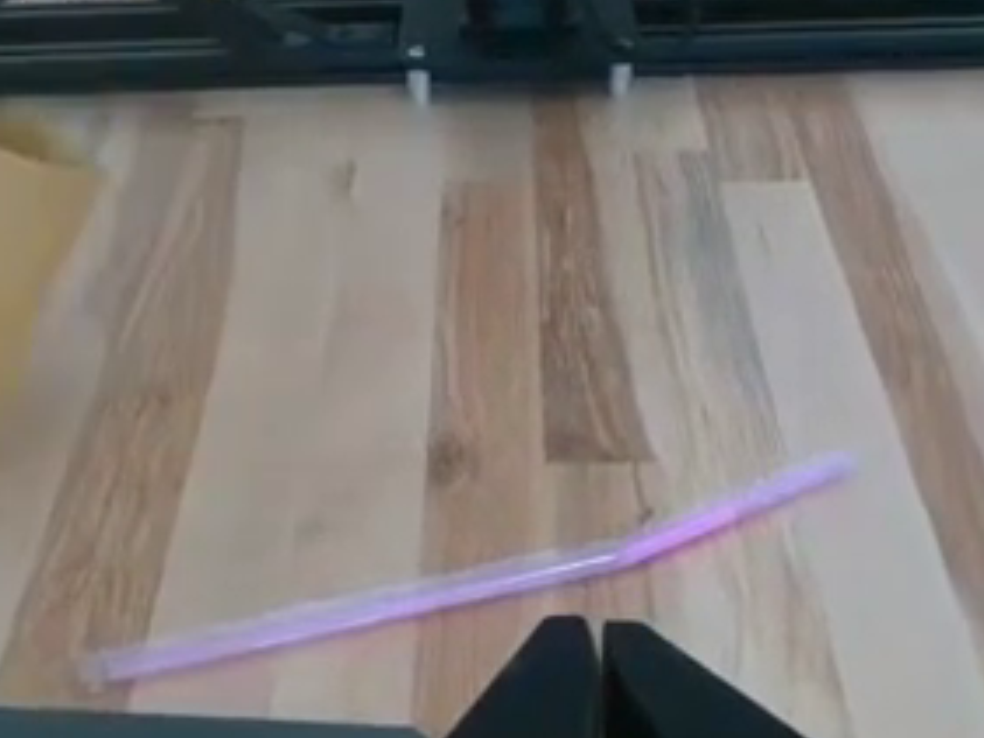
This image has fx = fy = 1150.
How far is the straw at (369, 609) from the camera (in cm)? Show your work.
Physical size ≈ 25.4 cm
Opposite edges: (108, 681), (848, 478)
Size in pixels = √((848 - 108)² + (681 - 478)²) = 767 px
Distance = focal length × physical size / size in pixels = 1150 × 25.4 / 767 = 38.1 cm
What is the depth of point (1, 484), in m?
0.41
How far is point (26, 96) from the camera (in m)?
0.60
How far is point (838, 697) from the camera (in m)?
0.34
